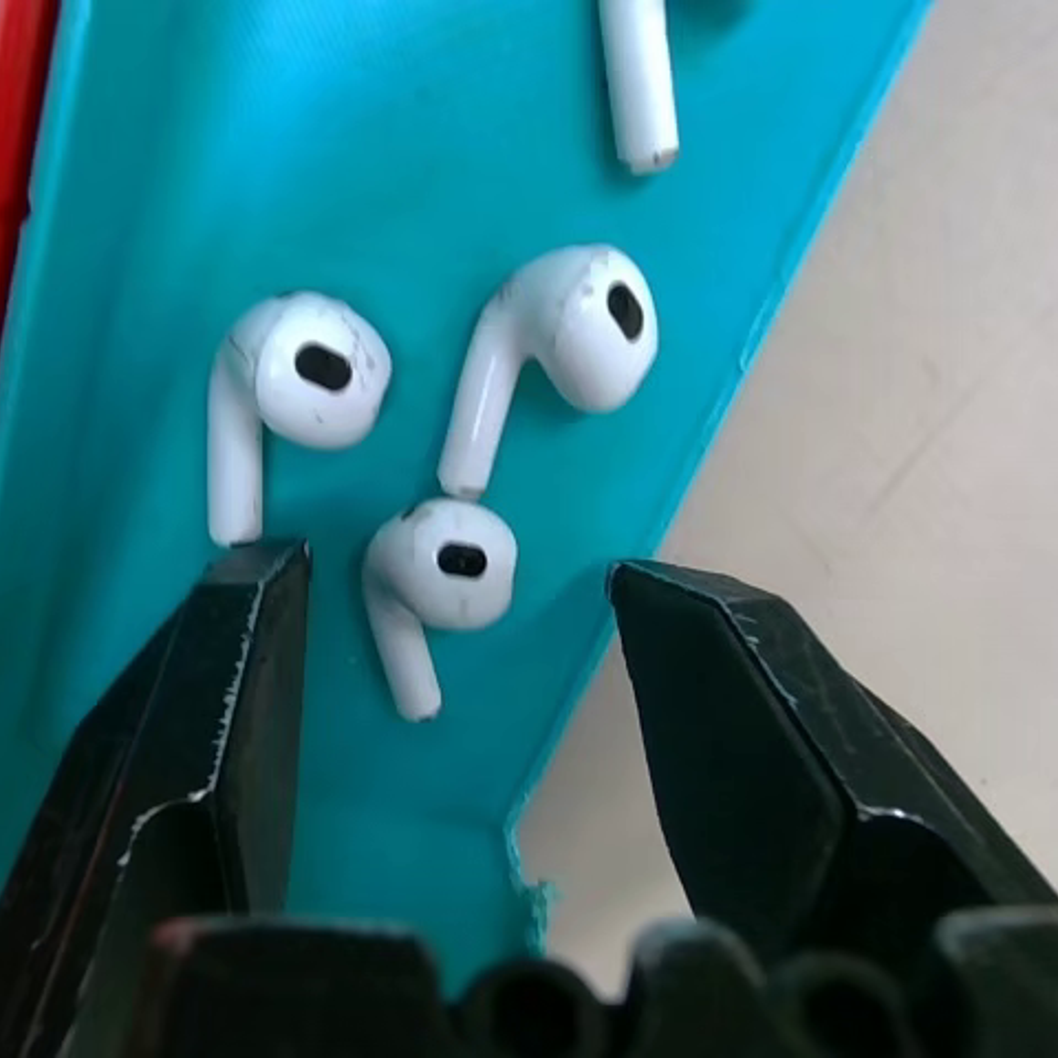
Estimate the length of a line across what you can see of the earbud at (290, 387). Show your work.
Actual size: about 2.3 cm
Endpoints: (208, 467), (362, 319)
Size in the image = sqrt((362 - 208)^2 + (467 - 319)^2) = 214 px
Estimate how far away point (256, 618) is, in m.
0.082
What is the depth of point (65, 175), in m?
0.062
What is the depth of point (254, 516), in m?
0.097
